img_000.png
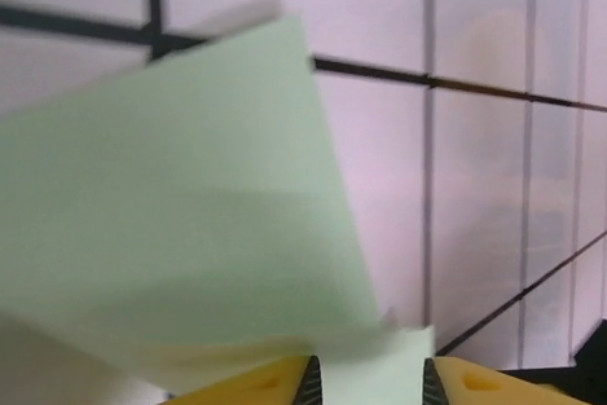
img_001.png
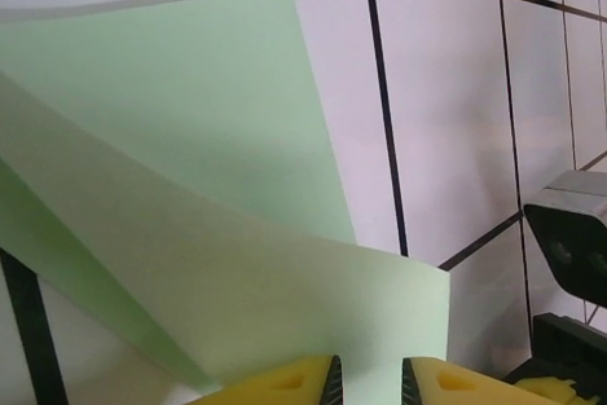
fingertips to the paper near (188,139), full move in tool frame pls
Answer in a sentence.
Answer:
The fingertips will meet the paper near (188,139) after a gripper-frame move of 0.03 metres to the left, 0.04 metres up and 0.02 metres forward.
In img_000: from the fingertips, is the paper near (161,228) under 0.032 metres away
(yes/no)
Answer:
no
